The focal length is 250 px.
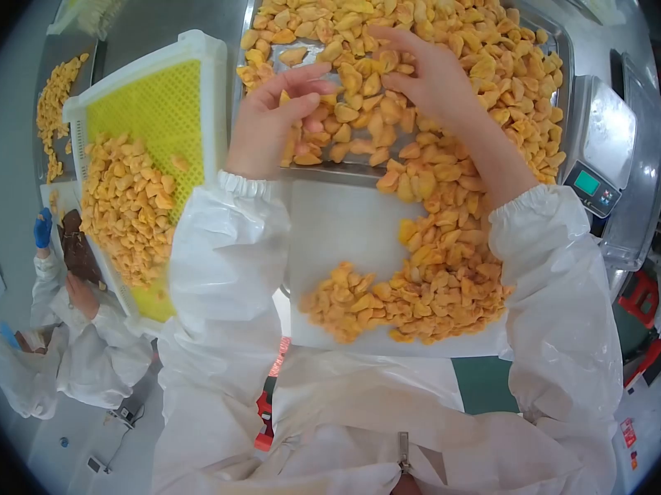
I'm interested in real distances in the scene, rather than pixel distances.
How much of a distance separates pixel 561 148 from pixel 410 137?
244mm

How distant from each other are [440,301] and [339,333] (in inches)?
6.75

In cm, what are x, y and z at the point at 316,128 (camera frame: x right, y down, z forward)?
(-1.4, -10.6, 20.8)

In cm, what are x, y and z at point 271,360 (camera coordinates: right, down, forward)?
(-6.5, 12.4, 25.4)

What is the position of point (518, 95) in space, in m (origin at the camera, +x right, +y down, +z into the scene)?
(0.232, -0.189, 0.208)

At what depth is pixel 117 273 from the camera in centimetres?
42.9

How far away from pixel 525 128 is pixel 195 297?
41.3cm

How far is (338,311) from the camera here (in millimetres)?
352

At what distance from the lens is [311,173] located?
1.020 ft

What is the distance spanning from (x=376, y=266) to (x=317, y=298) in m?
0.096

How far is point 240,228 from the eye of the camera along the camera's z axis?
0.619 feet

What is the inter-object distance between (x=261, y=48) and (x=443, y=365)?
0.603 metres

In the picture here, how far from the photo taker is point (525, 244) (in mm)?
174

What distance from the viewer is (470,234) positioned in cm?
28.2

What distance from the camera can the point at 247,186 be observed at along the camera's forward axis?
0.183 m

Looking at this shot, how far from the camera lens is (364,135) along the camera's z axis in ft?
0.980

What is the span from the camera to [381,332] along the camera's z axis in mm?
417
